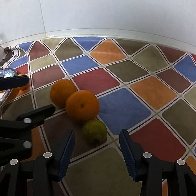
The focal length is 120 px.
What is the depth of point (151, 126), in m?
0.15
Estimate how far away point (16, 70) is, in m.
0.28
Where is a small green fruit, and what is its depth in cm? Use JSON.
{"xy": [94, 131], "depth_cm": 12.6}
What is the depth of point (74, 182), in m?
0.10
